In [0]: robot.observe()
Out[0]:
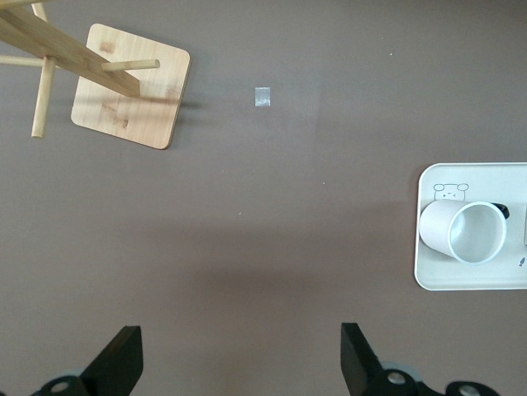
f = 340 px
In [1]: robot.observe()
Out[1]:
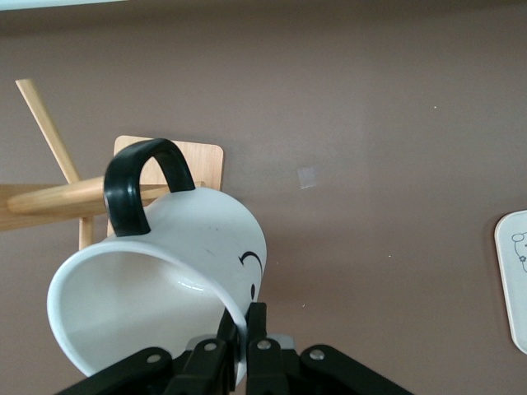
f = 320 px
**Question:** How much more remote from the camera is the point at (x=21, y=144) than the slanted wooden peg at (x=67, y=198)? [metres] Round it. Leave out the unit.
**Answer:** 0.31

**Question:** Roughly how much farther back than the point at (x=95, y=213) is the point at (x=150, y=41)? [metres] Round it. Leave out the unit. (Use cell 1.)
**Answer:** 0.23

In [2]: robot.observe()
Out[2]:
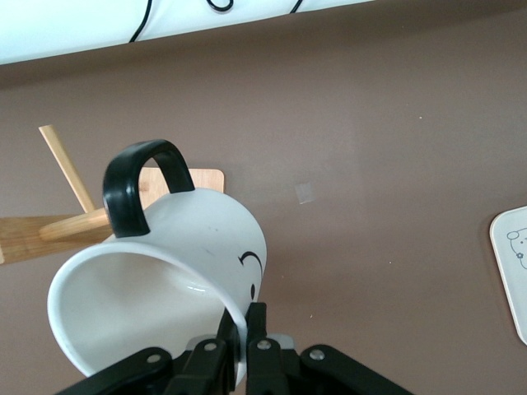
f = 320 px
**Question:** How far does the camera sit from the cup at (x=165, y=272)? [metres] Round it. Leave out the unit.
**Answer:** 0.21

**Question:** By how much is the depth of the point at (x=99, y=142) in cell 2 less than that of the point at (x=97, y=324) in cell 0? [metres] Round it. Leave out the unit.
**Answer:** 0.08

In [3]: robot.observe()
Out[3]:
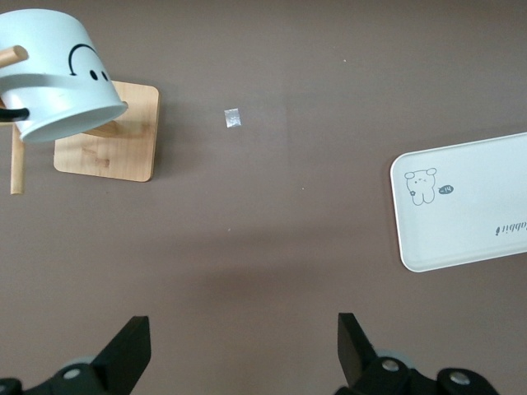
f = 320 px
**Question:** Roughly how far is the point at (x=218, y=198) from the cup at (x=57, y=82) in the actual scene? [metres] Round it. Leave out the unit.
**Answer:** 0.33

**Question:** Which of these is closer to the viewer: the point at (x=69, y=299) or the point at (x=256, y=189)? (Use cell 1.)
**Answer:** point at (x=69, y=299)

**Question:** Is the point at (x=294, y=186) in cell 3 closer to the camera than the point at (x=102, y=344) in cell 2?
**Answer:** no

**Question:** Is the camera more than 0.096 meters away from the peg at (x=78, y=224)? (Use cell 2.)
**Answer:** yes

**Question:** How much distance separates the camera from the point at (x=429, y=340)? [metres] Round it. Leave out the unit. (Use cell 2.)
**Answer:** 0.49

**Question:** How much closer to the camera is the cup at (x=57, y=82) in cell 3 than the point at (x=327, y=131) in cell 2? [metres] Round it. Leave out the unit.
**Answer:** 0.25

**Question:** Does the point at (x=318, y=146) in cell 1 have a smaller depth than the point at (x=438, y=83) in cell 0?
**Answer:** yes

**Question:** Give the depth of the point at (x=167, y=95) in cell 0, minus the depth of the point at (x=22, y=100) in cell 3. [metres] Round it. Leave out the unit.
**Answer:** 0.29

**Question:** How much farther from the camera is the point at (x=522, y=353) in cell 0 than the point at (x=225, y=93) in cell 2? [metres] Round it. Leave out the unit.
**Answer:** 0.10

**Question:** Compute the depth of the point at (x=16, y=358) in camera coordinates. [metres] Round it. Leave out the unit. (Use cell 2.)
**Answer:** 0.51

